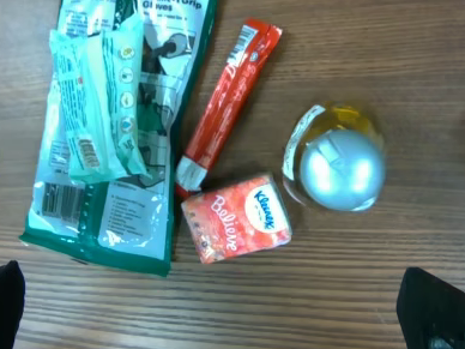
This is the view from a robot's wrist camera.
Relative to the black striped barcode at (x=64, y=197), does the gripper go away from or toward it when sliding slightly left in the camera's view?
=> toward
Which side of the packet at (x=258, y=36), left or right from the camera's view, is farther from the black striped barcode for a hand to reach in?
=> right
